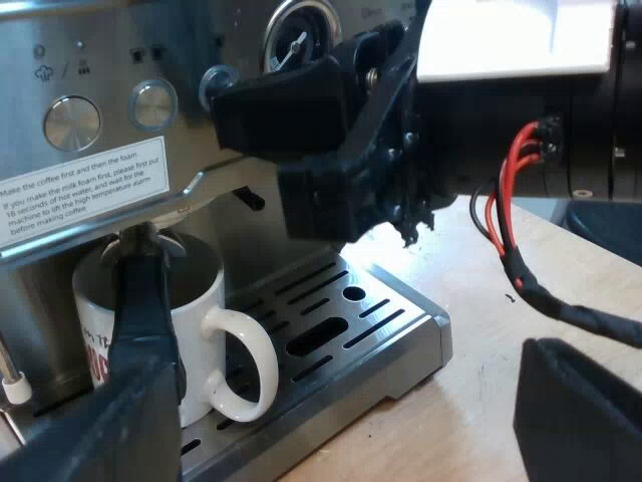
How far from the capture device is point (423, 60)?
17.1 centimetres

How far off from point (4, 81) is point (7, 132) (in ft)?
0.052

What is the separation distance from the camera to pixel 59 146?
0.208m

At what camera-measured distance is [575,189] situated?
0.179m

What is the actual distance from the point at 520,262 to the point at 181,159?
14.4cm

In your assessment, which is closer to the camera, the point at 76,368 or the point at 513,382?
the point at 76,368

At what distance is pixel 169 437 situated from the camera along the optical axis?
4.41 inches

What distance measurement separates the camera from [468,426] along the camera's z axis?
464mm

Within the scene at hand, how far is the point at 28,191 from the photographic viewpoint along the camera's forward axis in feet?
0.680

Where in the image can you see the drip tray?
(411, 302)

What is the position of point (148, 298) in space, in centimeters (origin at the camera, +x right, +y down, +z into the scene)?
(-7.4, 1.7, 25.1)

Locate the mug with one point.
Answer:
(195,302)

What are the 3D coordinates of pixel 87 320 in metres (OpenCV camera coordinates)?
(-0.128, 0.034, 0.325)

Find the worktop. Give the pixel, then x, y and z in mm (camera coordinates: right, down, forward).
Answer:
(482,402), at (121, 116, 485)

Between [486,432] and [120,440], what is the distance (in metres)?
0.412

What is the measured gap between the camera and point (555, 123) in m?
0.164

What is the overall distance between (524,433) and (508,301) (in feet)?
1.618

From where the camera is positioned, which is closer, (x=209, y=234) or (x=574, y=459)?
(x=574, y=459)

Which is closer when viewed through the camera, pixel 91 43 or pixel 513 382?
pixel 91 43

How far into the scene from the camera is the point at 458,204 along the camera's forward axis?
29.00 inches
